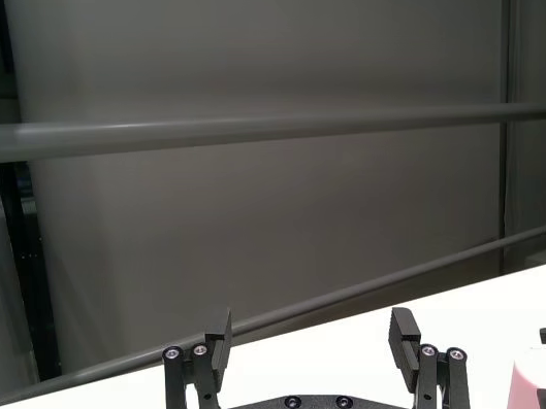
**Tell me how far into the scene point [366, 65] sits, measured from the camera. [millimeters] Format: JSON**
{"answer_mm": 1020}

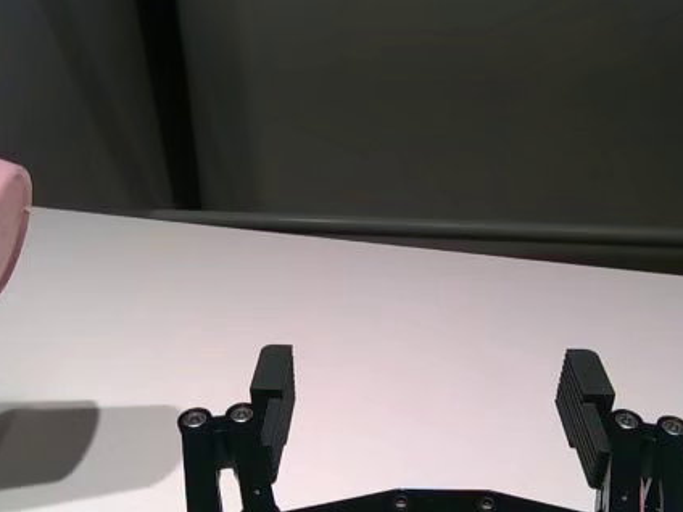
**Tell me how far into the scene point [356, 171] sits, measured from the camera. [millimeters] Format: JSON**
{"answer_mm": 951}

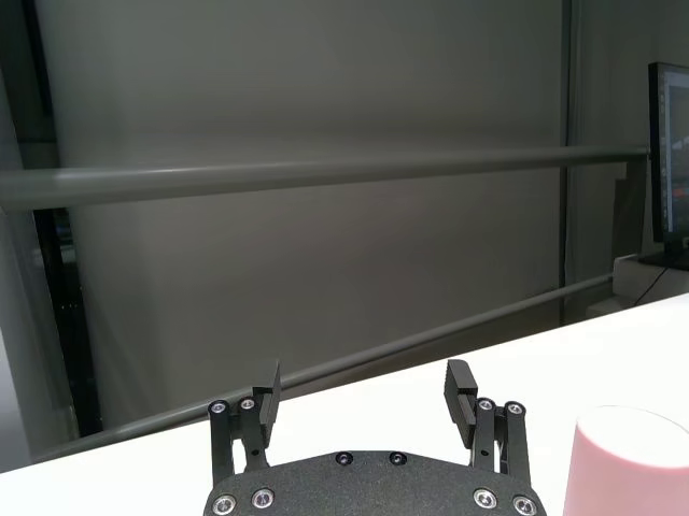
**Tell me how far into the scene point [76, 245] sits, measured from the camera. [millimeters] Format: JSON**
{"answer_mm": 713}

